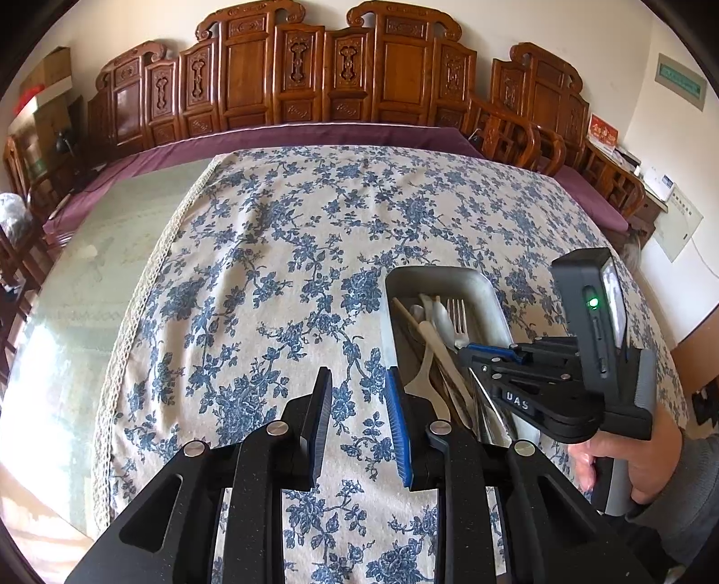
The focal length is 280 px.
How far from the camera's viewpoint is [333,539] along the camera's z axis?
16.3 cm

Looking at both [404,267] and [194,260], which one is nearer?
[404,267]

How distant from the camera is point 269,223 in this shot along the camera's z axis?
1.327 ft

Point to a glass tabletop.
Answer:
(89, 279)

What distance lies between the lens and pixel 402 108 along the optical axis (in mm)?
1063

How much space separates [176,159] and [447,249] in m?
1.08

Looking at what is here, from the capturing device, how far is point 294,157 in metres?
0.56

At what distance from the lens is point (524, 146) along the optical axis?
2.445 feet

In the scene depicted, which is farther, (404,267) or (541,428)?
(404,267)

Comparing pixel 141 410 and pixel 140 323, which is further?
pixel 140 323

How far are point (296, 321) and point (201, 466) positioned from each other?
0.24 meters

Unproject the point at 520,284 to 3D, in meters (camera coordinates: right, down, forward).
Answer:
(0.237, -0.014, 0.361)

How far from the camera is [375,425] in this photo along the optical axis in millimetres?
234

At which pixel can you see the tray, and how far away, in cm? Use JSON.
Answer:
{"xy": [432, 272], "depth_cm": 29.7}

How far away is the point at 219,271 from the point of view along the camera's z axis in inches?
13.28

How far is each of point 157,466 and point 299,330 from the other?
21.8cm

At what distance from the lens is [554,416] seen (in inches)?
4.48

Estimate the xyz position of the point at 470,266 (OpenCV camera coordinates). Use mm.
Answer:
(159, -38, 375)

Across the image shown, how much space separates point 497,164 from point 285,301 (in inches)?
27.02
